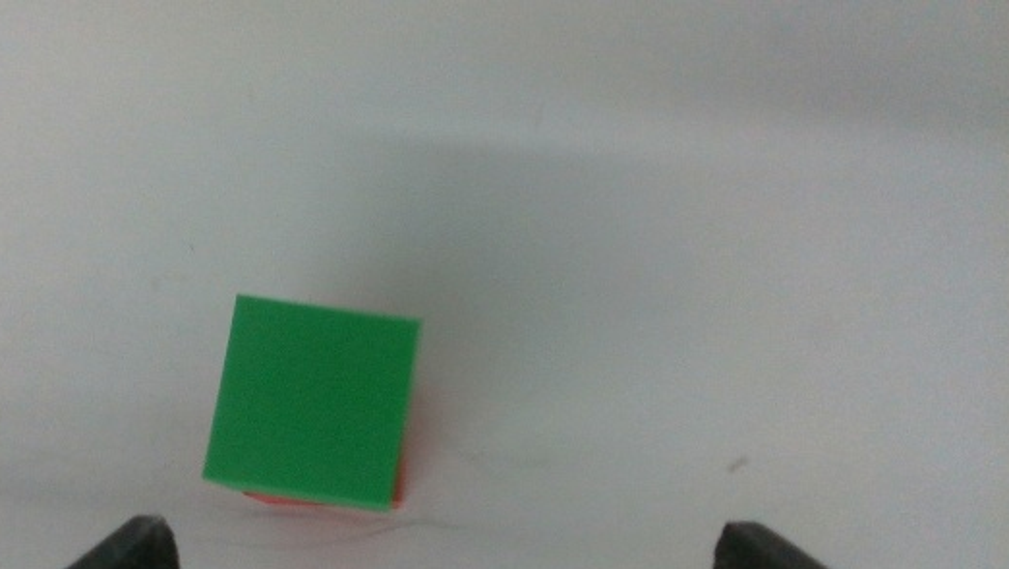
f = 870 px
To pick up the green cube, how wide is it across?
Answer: around 5.3 cm
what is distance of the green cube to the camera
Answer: around 24.0 cm
